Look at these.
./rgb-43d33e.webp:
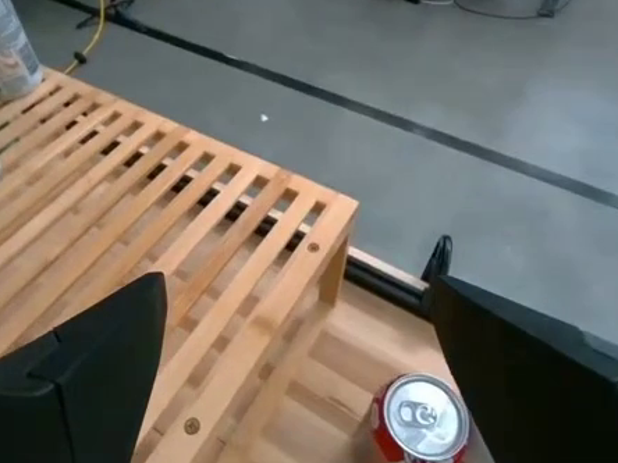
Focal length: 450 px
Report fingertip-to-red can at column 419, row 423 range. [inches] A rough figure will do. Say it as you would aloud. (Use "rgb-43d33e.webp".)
Nine inches.

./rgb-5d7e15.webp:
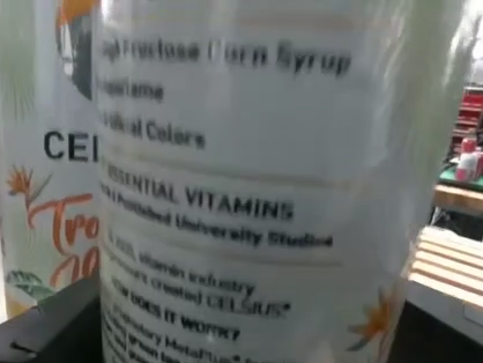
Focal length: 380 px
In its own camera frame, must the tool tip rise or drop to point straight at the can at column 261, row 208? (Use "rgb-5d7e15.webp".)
Up.

